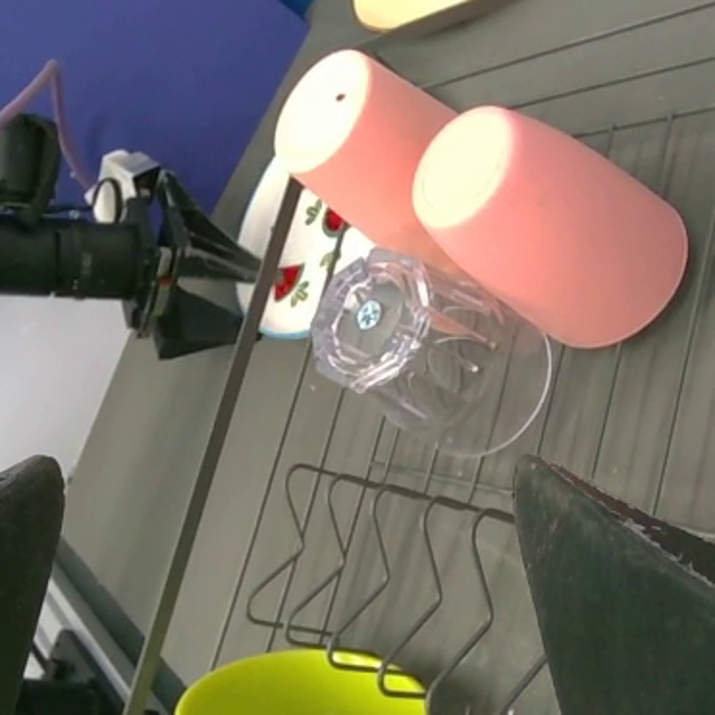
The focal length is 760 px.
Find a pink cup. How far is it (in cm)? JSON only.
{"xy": [544, 220], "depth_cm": 28.3}
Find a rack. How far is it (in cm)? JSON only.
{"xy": [380, 548], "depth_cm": 42.7}
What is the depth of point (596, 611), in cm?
10.9
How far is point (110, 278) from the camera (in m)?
0.53
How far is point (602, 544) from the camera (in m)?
0.11
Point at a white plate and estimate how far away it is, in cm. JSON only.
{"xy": [317, 230], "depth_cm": 57.2}
